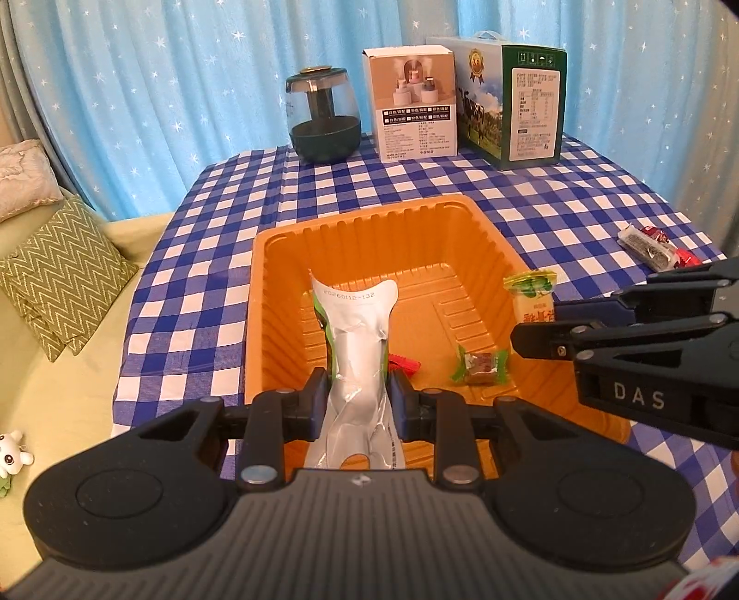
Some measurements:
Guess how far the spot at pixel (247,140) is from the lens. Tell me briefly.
Depth: 0.861 meters.
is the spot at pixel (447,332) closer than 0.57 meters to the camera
yes
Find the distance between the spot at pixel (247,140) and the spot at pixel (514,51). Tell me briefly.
It comes to 0.737 meters.
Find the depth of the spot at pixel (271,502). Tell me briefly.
I'd say 0.052 meters.
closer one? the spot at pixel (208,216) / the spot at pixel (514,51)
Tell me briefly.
The spot at pixel (514,51) is in front.
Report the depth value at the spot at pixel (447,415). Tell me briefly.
It's 0.086 meters away.
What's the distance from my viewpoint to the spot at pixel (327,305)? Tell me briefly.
It's 0.170 meters away.
